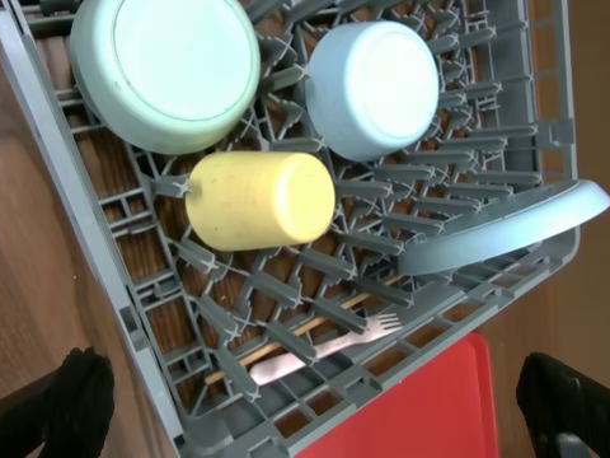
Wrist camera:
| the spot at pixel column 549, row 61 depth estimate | 0.450 m |
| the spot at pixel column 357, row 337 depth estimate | 0.406 m |
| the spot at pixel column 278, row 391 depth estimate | 0.369 m |
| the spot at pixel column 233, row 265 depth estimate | 0.369 m |
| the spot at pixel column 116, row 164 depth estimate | 0.317 m |
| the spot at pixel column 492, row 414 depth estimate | 0.572 m |
